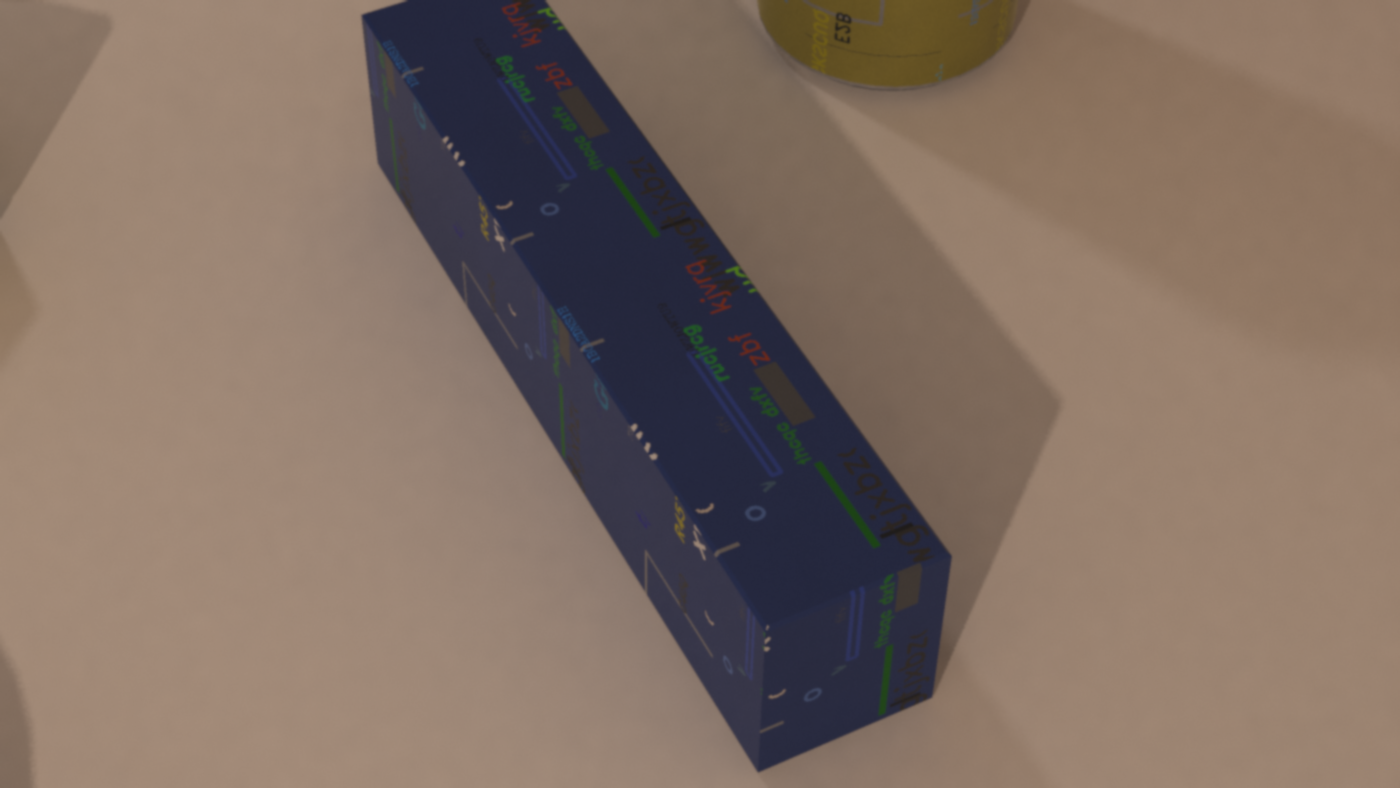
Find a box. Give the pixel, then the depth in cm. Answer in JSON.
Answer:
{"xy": [659, 376], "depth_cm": 50.9}

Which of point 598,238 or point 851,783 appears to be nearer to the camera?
point 851,783

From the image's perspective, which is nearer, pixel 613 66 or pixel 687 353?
pixel 687 353

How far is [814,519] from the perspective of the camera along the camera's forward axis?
485 mm

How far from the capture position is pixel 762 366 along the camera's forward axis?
511mm

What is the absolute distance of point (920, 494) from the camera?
55.1 cm

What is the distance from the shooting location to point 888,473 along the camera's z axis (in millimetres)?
493

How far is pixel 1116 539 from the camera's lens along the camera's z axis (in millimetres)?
543

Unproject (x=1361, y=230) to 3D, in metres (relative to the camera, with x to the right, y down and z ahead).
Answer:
(0.157, -0.039, 0.607)

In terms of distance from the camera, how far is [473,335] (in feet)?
1.905

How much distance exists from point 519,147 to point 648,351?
66mm

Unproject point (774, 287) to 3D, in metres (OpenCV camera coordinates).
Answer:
(0.017, -0.025, 0.592)

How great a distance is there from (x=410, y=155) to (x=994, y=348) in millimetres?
140

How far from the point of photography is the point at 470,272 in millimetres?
572

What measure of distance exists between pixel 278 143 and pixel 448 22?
6.6 centimetres

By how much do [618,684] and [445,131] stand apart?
0.128 meters

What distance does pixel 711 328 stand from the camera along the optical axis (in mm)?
517
